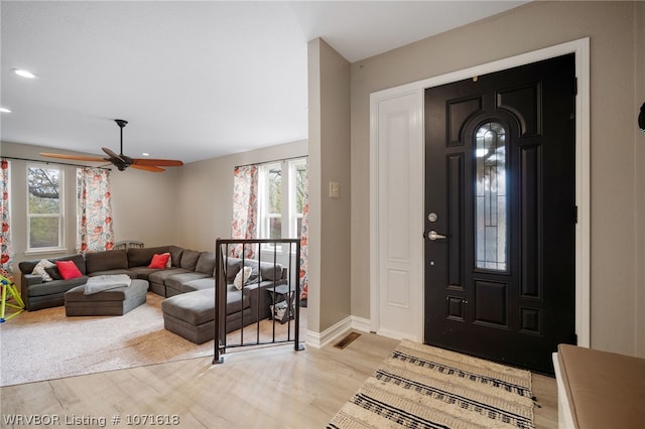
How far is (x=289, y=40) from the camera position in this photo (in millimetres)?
2180

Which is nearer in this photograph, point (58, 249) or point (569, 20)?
point (569, 20)

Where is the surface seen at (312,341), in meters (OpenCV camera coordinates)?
(-0.08, 1.05, 2.18)

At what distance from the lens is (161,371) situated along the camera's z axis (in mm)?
1888

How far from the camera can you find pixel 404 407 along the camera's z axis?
1462mm

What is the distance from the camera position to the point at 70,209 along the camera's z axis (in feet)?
17.7

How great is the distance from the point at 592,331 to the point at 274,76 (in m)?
3.23

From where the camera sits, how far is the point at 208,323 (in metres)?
3.28

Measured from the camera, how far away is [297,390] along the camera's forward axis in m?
1.63

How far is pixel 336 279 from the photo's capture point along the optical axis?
2359mm

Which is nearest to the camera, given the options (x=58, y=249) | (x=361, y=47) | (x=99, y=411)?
(x=99, y=411)

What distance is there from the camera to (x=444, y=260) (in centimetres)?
210

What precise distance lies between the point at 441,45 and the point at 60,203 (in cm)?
703

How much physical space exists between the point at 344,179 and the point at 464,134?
1.03 metres

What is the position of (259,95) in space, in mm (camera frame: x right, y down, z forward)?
(-747, -1415, 3148)

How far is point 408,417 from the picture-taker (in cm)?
139

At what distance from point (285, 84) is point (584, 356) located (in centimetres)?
310

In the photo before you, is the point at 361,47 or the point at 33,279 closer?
the point at 361,47

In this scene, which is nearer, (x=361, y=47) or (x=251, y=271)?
(x=361, y=47)

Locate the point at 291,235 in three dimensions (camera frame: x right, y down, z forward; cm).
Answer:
(-60, 40, 520)

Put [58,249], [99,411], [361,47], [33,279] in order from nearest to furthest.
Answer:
[99,411] → [361,47] → [33,279] → [58,249]

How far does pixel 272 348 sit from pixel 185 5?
2600 mm

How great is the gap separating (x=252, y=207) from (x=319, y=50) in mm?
3887
